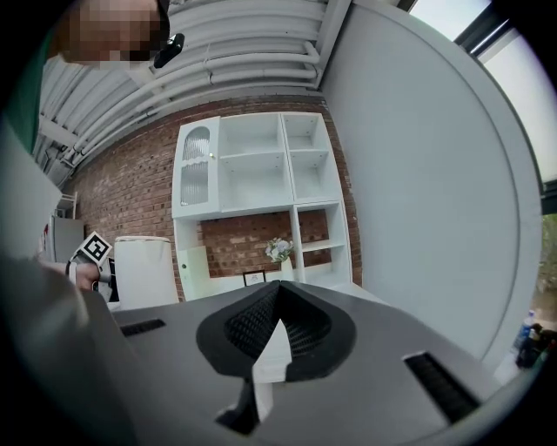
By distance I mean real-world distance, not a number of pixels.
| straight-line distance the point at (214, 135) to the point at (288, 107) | 93.2 cm |
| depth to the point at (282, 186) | 96.7 cm |
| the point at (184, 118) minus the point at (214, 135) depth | 36.6 cm |
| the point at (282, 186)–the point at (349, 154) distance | 70.2 cm |
